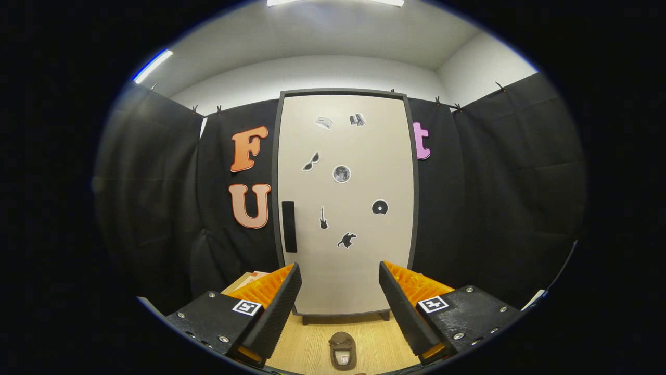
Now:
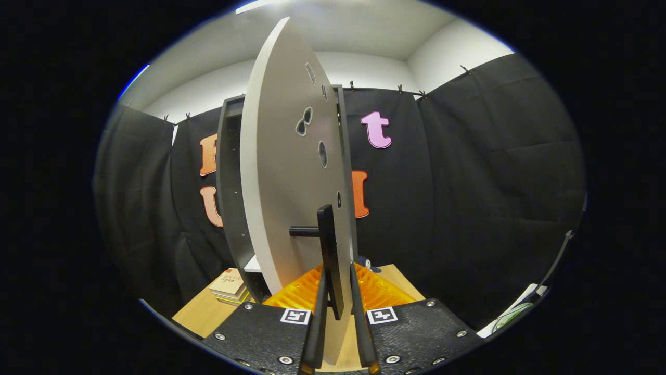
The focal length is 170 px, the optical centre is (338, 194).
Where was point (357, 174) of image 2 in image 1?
hidden
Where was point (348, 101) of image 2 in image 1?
hidden
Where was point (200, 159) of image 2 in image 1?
[231, 155]
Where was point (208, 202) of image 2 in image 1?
[236, 200]
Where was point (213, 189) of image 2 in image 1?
[244, 188]
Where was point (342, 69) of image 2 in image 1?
[377, 75]
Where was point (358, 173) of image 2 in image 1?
hidden
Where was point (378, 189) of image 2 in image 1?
hidden
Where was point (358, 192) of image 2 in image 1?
hidden
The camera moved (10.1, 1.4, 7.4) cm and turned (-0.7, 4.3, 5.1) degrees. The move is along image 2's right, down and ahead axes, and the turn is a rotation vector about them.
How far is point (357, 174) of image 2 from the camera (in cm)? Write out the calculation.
Same point in image 1: hidden, so can't triangulate
Depth by eye ≈ 106.9 cm
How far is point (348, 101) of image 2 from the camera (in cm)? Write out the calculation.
Same point in image 1: hidden, so can't triangulate
Depth by eye ≈ 102.6 cm
